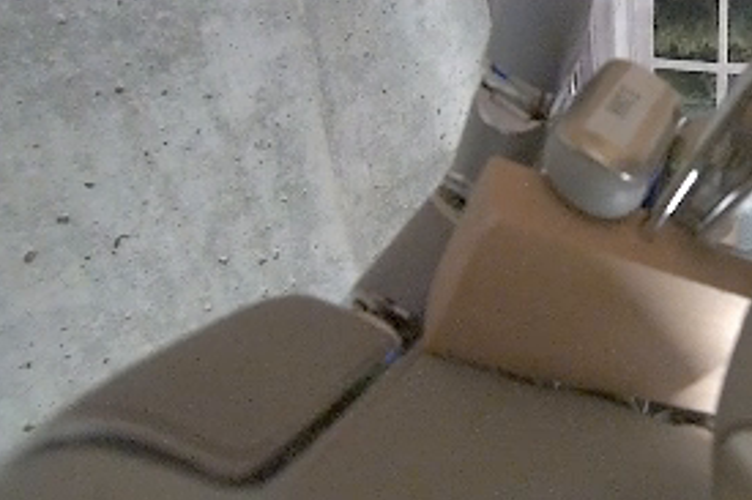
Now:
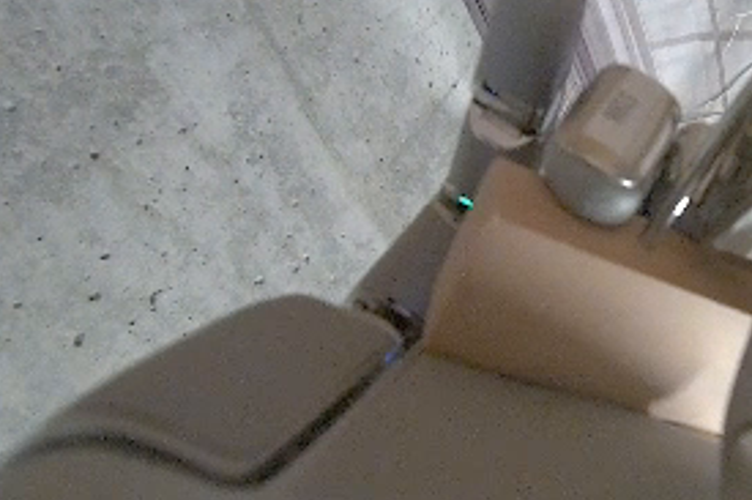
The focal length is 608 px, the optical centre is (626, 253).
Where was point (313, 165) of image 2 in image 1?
[313, 169]
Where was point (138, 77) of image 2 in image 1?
[186, 36]
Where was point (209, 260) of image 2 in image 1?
[185, 224]
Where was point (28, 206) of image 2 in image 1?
[39, 112]
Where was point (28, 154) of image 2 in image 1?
[59, 66]
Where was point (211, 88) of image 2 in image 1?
[248, 69]
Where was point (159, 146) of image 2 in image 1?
[181, 102]
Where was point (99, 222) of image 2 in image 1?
[98, 151]
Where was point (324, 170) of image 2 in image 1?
[321, 178]
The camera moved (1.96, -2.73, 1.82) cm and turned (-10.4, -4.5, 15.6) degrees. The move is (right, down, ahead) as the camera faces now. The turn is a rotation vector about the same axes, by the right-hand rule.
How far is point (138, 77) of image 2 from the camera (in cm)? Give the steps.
Match in image 1: (186, 36)
Lens distortion: small, but non-square pixels can throw off triangulation
Depth ≈ 47.2 cm
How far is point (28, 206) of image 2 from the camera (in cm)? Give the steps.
Match in image 1: (39, 112)
Lens distortion: small, but non-square pixels can throw off triangulation
Depth ≈ 40.8 cm
